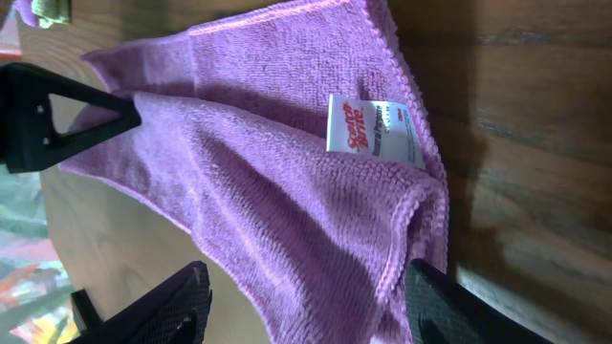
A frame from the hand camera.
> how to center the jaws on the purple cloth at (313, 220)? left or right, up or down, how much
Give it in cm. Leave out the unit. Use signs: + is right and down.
+0.4, -0.3
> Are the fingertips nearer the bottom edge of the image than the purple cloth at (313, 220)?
yes
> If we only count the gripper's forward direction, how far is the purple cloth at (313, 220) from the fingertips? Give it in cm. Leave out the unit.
3.0
